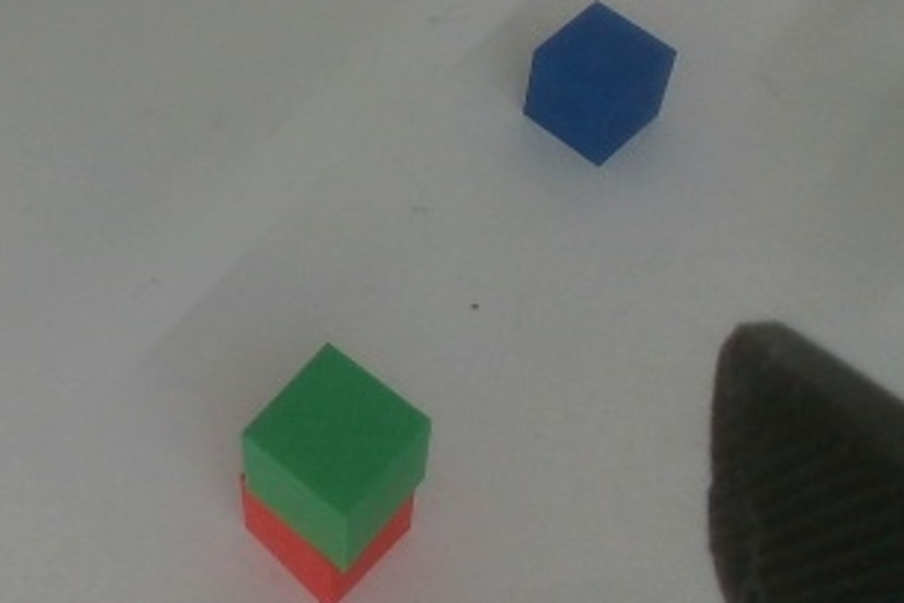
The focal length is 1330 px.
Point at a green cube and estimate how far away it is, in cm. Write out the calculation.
Position in the image: (338, 433)
Edges: (281, 517), (389, 388)
Size in the image = sqrt((389 - 281)**2 + (517 - 388)**2) = 168 px
Real size ~ 6.6 cm
Distance = focal length * real size / size in the image = 1330 * 6.6 / 168 = 52.2 cm
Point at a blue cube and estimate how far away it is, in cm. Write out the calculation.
Position in the image: (601, 63)
Edges: (559, 135), (636, 26)
Size in the image = sqrt((636 - 559)**2 + (135 - 26)**2) = 133 px
Real size ~ 6.8 cm
Distance = focal length * real size / size in the image = 1330 * 6.8 / 133 = 68.0 cm
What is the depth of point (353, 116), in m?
0.72
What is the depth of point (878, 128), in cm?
69.7
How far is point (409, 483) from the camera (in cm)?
50.9
